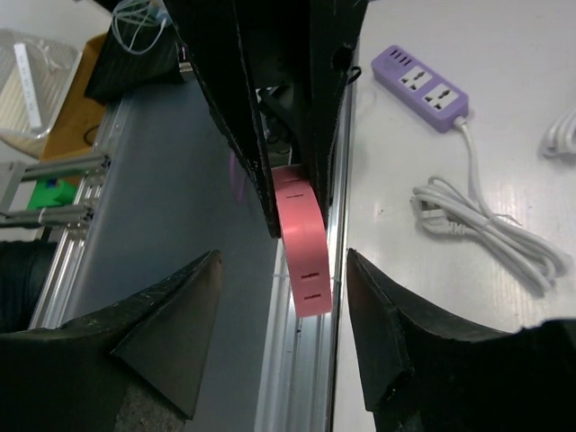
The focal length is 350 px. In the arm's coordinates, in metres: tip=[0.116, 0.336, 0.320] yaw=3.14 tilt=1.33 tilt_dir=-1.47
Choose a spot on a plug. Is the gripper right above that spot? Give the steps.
Plug: pixel (434, 216)
Where the gripper would land: (282, 258)
Gap right in the picture ~ 0.063 m
Gap up in the picture ~ 0.124 m
Picture right, in the arm's axes = (cos(yaw), sin(yaw)) = (cos(3.14), sin(3.14)) = (-1.000, 0.002)
Picture up, in the arm's axes = (-sin(yaw), cos(yaw)) = (-0.002, -1.000)
Move = gap right * picture right + gap up * picture up = 0.063 * (-1.000, 0.002) + 0.124 * (-0.002, -1.000) = (-0.063, -0.124) m
Target = tip + move = (0.116, 0.336) + (-0.063, -0.124) = (0.053, 0.212) m
Length of the move = sqrt((-0.063)**2 + (-0.124)**2) = 0.139 m
Lined up (within 0.02 m)? 0.139 >= 0.02, so no
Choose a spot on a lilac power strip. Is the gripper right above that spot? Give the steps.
Lilac power strip: pixel (422, 88)
Where the gripper would land: (282, 258)
Gap right in the picture ~ 0.076 m
Gap up in the picture ~ 0.314 m
Picture right, in the arm's axes = (cos(yaw), sin(yaw)) = (cos(3.14), sin(3.14)) = (-1.000, 0.002)
Picture up, in the arm's axes = (-sin(yaw), cos(yaw)) = (-0.002, -1.000)
Move = gap right * picture right + gap up * picture up = 0.076 * (-1.000, 0.002) + 0.314 * (-0.002, -1.000) = (-0.077, -0.314) m
Target = tip + move = (0.116, 0.336) + (-0.077, -0.314) = (0.039, 0.022) m
Length of the move = sqrt((-0.077)**2 + (-0.314)**2) = 0.323 m
Lined up (within 0.02 m)? 0.323 >= 0.02, so no
